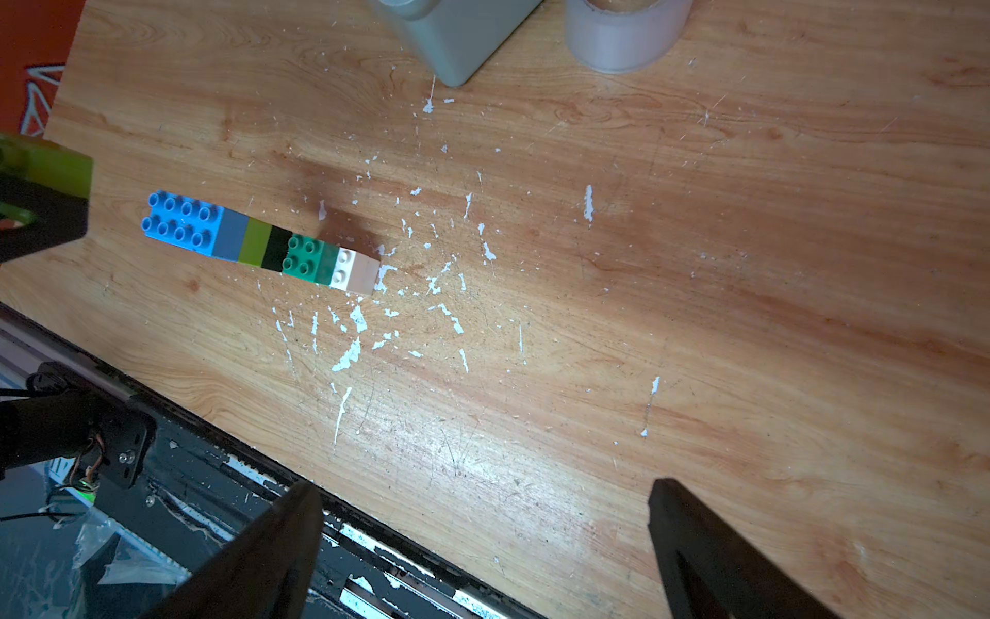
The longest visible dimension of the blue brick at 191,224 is 6.4 centimetres.
